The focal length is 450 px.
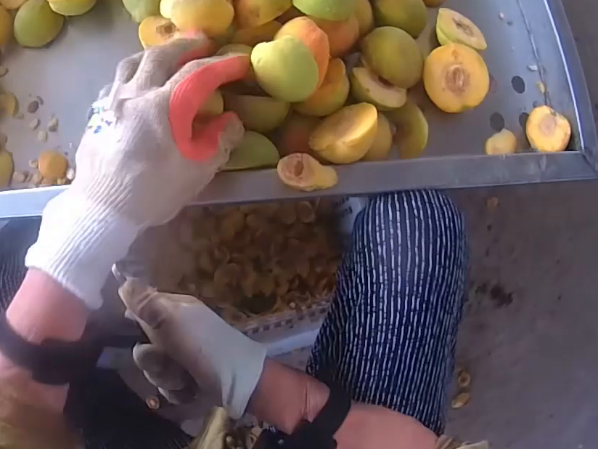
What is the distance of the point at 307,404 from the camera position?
331mm

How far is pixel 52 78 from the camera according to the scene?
0.413m

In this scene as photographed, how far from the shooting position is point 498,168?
37.4 cm

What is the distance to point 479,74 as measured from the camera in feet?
1.266

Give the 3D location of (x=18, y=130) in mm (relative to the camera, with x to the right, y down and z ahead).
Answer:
(-299, -104, 405)

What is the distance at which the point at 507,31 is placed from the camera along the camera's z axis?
1.432 feet

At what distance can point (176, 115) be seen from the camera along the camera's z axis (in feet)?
0.923

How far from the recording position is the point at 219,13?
344mm

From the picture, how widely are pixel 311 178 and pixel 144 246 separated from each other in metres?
0.436

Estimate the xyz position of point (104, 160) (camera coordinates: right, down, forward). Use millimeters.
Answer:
(-127, -43, 272)

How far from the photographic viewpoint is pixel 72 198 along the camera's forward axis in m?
0.270

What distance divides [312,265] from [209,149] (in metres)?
0.448

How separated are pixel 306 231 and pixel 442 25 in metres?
0.406

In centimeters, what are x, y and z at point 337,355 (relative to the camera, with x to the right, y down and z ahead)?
(3.8, 11.2, 37.8)

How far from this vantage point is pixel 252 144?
36.8 cm
